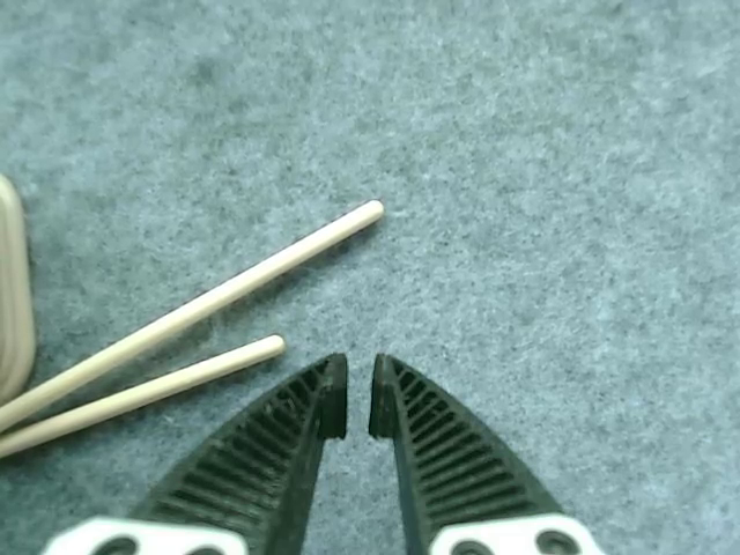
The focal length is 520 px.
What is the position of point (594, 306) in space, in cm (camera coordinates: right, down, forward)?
(9.7, 1.5, 22.3)

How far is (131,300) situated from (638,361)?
0.21 metres

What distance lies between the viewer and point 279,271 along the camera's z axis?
0.21m

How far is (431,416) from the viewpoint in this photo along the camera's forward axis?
109mm

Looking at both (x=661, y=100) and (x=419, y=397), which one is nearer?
(x=419, y=397)

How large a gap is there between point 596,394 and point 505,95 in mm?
135

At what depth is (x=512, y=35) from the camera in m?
0.24

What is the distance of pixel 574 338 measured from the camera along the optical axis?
0.22 m

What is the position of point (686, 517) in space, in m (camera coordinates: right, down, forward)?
(0.129, 0.099, 0.211)

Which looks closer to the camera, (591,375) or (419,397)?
(419,397)

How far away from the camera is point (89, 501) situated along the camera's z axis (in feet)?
0.68

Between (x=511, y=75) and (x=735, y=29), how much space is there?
0.11 meters

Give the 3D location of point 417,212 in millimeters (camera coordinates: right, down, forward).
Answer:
(23, -26, 227)

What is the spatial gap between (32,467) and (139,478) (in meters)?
0.04

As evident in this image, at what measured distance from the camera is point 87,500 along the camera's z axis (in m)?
0.21

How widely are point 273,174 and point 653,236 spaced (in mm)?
167

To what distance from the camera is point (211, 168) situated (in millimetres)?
226

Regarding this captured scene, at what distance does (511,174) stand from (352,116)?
0.07 metres

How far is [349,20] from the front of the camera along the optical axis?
237mm

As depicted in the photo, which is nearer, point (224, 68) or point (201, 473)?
point (201, 473)

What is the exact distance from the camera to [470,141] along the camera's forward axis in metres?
0.23
